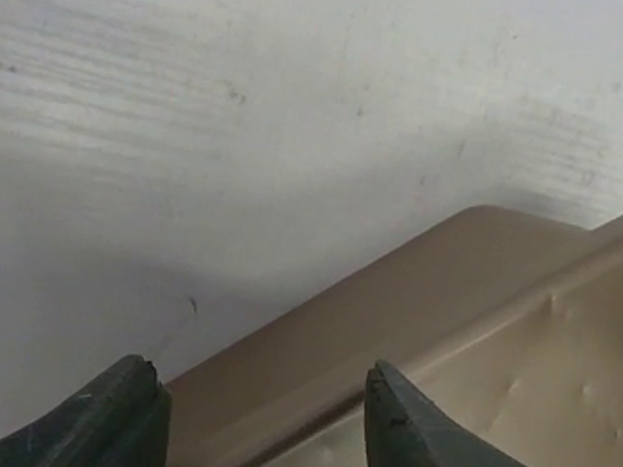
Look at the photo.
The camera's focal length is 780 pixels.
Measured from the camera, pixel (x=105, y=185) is 188 mm away.
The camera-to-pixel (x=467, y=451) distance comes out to 95 mm.
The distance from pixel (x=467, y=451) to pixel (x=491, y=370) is 76 mm.
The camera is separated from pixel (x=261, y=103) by 201 mm.
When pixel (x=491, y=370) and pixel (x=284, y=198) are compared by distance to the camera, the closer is pixel (x=491, y=370).
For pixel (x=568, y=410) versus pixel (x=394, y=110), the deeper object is pixel (x=394, y=110).
